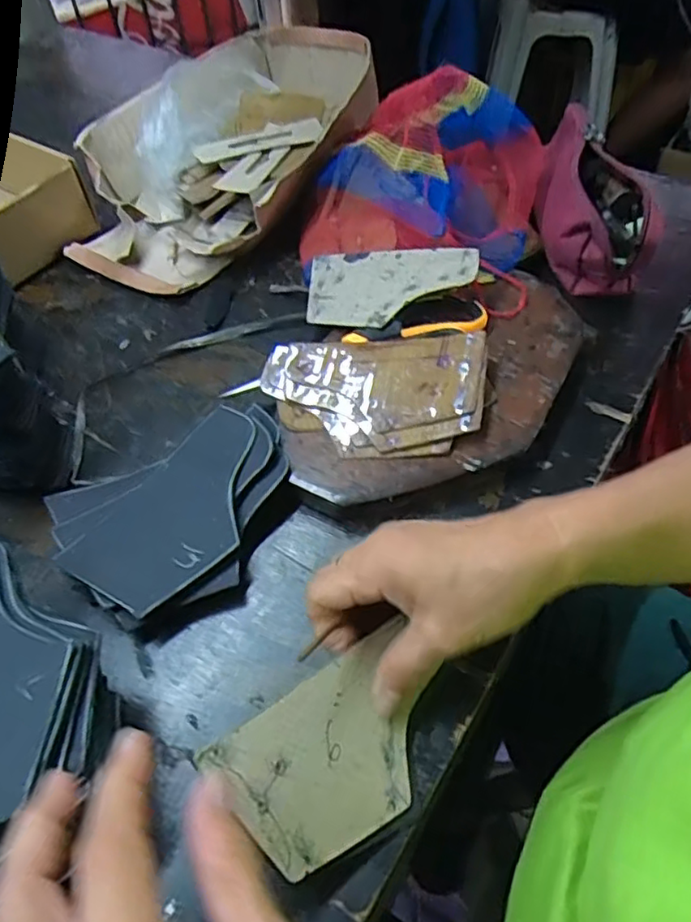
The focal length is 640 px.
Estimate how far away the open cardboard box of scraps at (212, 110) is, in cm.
64.6
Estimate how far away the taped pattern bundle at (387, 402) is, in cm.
43.6
